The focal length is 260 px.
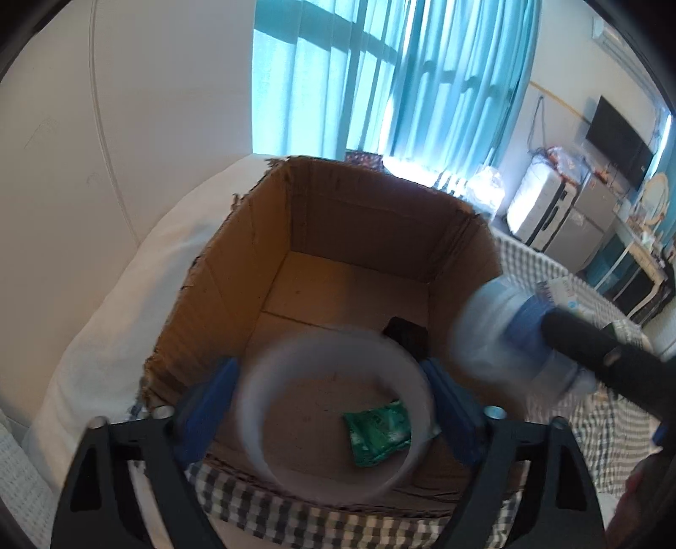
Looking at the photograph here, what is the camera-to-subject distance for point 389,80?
129.9cm

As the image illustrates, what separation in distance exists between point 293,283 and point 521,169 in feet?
6.52

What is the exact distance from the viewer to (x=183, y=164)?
36.0 centimetres

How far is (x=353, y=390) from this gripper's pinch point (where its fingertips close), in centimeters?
14.1

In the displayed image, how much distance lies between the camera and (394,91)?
4.623 ft

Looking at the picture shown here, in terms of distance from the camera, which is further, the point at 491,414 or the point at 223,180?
the point at 223,180

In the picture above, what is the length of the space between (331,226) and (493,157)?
6.199 ft

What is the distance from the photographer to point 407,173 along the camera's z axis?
1.72 metres

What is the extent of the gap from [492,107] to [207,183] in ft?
6.33

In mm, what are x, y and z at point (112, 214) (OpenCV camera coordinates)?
(-311, -108, 268)

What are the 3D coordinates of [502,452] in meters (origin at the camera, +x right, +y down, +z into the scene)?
(0.047, 0.044, 0.048)

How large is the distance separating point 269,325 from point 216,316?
10.1 centimetres

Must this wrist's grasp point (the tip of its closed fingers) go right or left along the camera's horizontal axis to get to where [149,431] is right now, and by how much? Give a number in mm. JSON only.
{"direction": "left", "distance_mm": 55}

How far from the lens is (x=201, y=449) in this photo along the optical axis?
65 mm

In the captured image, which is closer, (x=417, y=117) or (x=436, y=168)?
(x=417, y=117)

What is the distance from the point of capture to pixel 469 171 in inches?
64.99

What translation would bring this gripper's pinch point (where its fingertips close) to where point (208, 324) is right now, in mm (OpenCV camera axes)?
(-90, -8, 52)

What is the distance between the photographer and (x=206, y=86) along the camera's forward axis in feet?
0.99

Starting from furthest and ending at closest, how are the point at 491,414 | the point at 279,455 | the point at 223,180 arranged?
the point at 223,180 → the point at 279,455 → the point at 491,414

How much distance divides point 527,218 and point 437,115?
96.4cm

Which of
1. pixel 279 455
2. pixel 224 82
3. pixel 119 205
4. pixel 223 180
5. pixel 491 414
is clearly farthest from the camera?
pixel 223 180

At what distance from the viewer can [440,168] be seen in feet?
5.76

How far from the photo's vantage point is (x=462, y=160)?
5.317 ft

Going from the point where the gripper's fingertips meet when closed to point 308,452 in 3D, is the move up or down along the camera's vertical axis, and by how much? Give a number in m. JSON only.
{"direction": "down", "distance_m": 0.118}

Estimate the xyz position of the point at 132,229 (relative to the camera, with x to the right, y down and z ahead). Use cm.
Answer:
(-30.7, -9.4, 31.7)

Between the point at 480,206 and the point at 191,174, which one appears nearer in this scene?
the point at 191,174

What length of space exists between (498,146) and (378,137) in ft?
2.99
